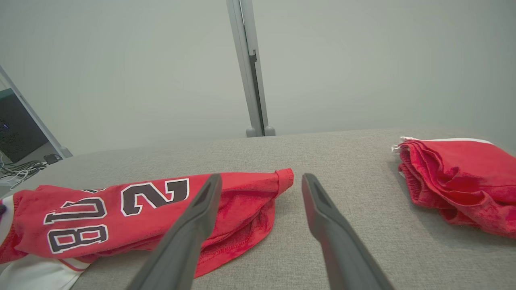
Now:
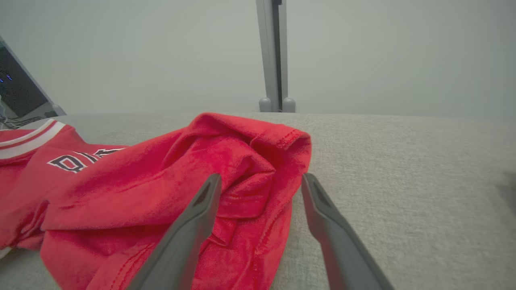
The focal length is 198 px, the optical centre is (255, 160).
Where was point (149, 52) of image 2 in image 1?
[154, 98]
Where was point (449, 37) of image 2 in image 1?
[377, 74]
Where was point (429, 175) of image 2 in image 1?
[349, 161]
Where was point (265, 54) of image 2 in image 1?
[247, 95]
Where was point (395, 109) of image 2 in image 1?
[351, 128]
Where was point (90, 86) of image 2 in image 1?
[98, 128]
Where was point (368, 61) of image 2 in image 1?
[324, 95]
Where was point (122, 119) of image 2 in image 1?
[147, 150]
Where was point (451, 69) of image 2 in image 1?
[384, 96]
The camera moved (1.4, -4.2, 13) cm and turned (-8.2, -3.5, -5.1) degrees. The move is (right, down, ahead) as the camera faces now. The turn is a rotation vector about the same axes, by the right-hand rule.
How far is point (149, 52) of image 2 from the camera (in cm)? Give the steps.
Same point in image 1: (154, 98)
Lens distortion: small
Without the rotation = (154, 98) rotated by (8.2, 3.5, 5.1) degrees = (171, 59)
Parallax in x = 171 − 149 = 22 px
Pixels from centre = 171 − 255 = -84 px
Depth = (focal length × move right − pixels from centre × move ahead) / parallax = (198 × 1.4 − (-84) × 13) / 22 = (277.2 − (-1092)) / 22 = 1369.2 / 22 = 62.2 cm
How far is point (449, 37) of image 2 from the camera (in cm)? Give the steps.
Same point in image 1: (377, 74)
Lens distortion: too large to triangulate
Depth ≈ 40.6 cm
